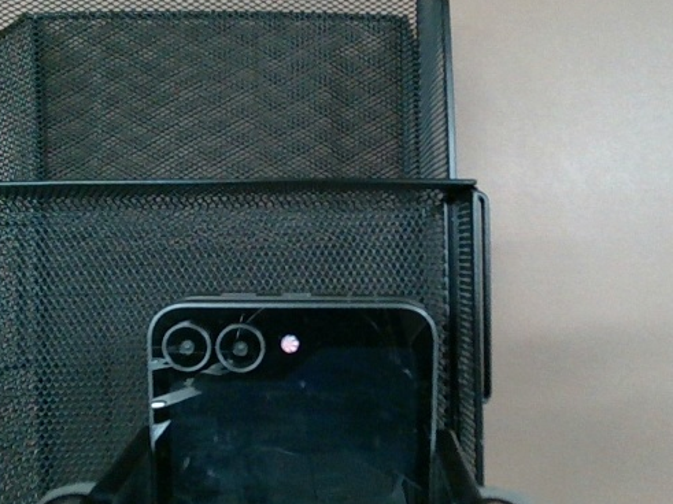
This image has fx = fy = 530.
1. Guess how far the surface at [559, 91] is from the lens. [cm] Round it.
~36cm.
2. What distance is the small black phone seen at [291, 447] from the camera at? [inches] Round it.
~6in.
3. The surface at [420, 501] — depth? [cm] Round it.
~14cm.
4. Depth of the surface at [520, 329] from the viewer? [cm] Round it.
~36cm.
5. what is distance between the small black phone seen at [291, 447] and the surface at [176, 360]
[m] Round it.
~0.04m.
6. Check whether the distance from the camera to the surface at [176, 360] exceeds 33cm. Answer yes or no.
No.
